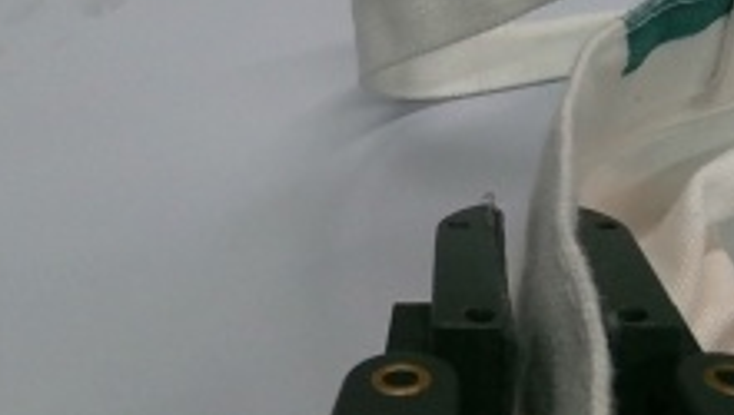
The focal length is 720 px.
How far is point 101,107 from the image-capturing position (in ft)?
0.68

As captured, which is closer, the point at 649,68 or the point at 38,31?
the point at 649,68

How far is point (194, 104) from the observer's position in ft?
0.68

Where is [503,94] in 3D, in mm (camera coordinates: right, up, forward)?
(40, 33, 207)

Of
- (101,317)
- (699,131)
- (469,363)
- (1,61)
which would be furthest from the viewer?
(1,61)

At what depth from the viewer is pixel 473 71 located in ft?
0.69

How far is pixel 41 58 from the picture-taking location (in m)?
0.22

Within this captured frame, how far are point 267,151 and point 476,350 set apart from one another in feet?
0.41

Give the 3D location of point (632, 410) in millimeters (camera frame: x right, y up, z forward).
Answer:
(29, -22, 75)

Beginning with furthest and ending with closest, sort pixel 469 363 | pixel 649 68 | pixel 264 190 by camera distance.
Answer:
pixel 264 190
pixel 649 68
pixel 469 363

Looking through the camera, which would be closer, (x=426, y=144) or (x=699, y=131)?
(x=699, y=131)

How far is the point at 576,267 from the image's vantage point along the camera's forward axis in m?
0.09

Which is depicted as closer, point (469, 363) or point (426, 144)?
point (469, 363)

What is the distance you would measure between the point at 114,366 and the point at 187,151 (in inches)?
2.42

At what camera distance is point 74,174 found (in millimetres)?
192

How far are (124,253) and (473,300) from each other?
0.12 meters

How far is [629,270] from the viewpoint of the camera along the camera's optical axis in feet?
0.29

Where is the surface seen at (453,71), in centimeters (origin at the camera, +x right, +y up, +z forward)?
(2.5, 3.9, 20.8)

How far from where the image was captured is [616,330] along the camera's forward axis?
76 millimetres

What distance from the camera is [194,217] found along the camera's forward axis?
18.2 centimetres

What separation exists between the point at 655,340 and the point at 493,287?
20 millimetres

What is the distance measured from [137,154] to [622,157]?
12.4cm
